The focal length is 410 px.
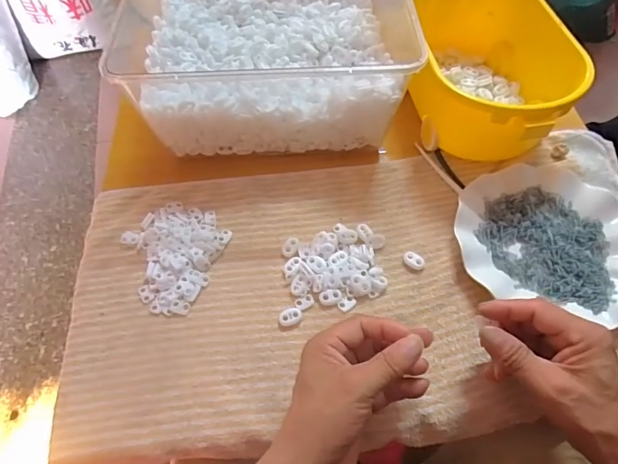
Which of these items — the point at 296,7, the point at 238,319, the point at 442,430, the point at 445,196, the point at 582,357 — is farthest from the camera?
the point at 296,7

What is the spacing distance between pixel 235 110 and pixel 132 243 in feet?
0.583

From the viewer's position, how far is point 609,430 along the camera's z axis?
278mm

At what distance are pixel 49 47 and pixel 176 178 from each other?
4.032 ft

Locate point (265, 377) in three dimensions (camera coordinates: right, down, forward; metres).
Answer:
(-0.040, 0.131, 0.371)

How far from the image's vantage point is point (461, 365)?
0.373 m

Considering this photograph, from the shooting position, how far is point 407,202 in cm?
46.2

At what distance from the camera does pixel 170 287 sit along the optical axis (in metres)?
0.409

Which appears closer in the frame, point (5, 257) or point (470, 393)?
point (470, 393)

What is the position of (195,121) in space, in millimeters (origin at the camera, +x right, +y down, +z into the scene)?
(-120, -117, 434)

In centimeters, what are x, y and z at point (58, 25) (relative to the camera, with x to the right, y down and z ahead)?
(-79.5, -65.7, 130.4)

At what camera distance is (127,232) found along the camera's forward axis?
1.464 ft

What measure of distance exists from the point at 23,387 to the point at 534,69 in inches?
42.02

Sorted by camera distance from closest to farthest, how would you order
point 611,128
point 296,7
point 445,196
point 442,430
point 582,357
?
1. point 582,357
2. point 442,430
3. point 445,196
4. point 296,7
5. point 611,128

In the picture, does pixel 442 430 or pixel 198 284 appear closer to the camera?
pixel 442 430

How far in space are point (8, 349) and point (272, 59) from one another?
864mm

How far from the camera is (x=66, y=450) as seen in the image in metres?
0.347

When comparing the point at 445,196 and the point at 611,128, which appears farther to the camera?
the point at 611,128

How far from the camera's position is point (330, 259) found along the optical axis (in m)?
0.418

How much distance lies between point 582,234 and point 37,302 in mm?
1072

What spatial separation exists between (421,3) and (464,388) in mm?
484

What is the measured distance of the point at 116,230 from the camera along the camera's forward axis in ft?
1.473

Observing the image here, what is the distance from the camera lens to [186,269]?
41.4 cm
